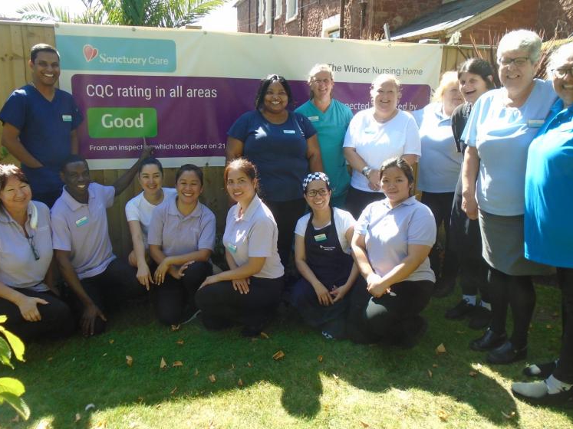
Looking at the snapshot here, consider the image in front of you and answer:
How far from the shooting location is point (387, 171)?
3210 mm

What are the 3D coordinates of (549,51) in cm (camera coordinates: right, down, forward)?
(276, -171, 493)

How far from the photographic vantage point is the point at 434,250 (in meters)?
4.40

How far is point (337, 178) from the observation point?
435 cm

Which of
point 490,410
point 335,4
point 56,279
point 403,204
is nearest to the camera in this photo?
point 490,410

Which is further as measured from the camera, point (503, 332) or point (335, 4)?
point (335, 4)

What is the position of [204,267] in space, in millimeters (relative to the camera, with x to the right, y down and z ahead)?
(-659, 428, 3790)

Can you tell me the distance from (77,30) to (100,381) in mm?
2969

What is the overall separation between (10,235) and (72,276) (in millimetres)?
531

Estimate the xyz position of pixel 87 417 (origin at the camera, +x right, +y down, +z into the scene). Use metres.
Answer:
(-1.12, 1.15, 2.67)

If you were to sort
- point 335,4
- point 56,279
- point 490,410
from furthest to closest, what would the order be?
point 335,4
point 56,279
point 490,410

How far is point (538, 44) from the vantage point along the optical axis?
263 centimetres

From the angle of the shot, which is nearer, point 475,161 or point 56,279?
point 475,161

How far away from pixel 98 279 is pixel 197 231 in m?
0.89

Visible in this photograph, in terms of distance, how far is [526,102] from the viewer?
2.72 m

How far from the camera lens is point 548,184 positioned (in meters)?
2.43

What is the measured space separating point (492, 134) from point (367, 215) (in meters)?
1.01

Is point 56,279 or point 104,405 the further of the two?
point 56,279

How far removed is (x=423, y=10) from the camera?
12844 millimetres

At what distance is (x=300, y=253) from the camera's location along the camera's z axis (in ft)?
12.1

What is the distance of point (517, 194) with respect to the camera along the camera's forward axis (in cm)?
279

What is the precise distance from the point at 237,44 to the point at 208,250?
6.88 feet

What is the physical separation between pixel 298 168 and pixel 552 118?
6.38 ft
